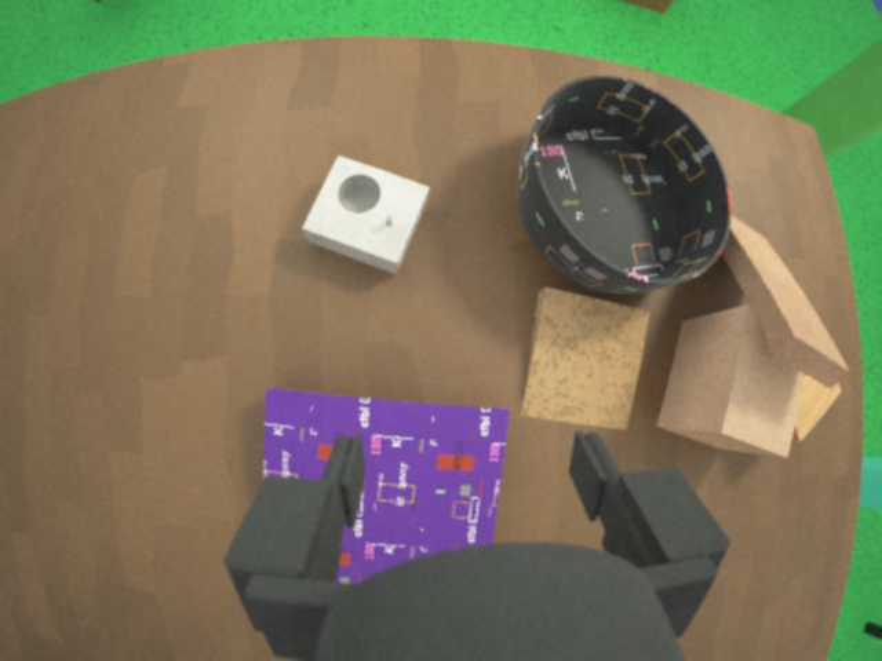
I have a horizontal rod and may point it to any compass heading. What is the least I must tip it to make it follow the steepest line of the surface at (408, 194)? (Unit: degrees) 0
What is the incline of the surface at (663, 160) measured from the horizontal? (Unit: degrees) 80
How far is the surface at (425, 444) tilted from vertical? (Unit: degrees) 82
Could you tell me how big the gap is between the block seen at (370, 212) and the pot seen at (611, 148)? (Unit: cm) 6.3
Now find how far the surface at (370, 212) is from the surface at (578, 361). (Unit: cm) 17.6
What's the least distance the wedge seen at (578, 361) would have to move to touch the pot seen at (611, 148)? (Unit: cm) 0.7
